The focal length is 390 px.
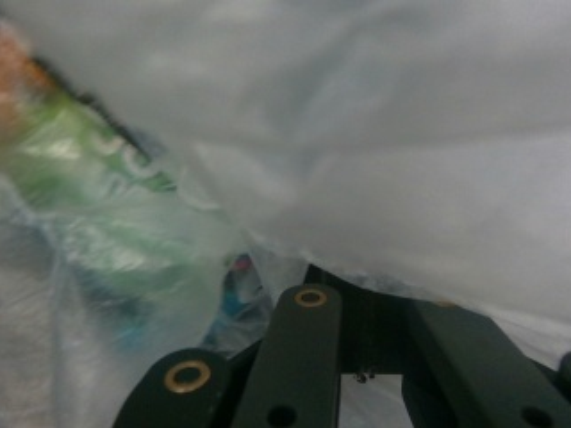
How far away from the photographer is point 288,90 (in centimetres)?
16.2

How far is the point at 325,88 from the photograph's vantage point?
0.524 ft

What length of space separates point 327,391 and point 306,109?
0.427 ft

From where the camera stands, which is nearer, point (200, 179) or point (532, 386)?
point (532, 386)

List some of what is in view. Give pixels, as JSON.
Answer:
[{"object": "green packet", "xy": [93, 168]}, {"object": "bag", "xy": [493, 141]}]

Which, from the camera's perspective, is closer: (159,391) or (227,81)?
(159,391)

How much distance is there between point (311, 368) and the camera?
0.054m

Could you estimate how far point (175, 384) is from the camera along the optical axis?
2.13 inches

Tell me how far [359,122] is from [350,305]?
98 millimetres

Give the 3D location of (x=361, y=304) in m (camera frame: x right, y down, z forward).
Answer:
(0.016, 0.019, 0.081)

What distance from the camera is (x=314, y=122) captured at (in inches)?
6.34

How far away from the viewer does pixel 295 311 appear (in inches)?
2.66

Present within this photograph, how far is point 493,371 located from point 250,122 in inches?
5.34

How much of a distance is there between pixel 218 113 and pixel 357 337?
0.383 feet

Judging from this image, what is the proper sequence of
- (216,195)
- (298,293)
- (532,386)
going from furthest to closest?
(216,195), (298,293), (532,386)

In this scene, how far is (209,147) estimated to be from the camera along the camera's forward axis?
16.4cm

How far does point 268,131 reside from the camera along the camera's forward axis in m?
0.163

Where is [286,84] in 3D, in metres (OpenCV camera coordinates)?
(0.001, -0.054, 0.162)
